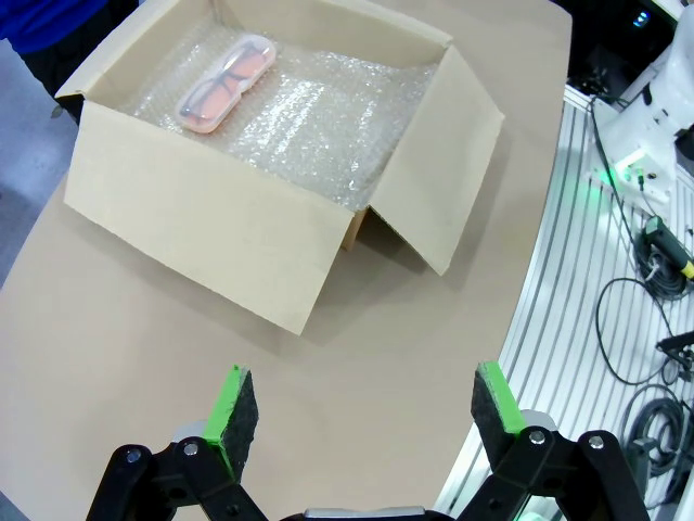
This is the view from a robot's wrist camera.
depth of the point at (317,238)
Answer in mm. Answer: 342
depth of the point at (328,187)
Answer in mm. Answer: 435
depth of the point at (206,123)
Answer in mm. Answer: 434
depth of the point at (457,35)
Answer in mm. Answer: 547
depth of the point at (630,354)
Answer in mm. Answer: 572
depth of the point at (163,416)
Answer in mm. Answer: 360
